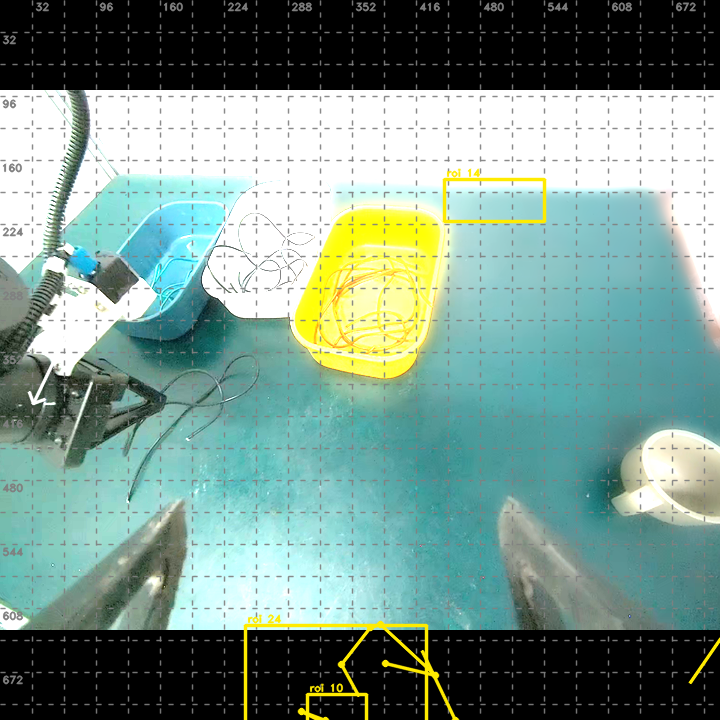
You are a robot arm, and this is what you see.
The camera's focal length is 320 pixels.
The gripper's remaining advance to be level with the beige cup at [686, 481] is 127 millimetres.
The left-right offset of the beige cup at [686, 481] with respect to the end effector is 304 millimetres right.
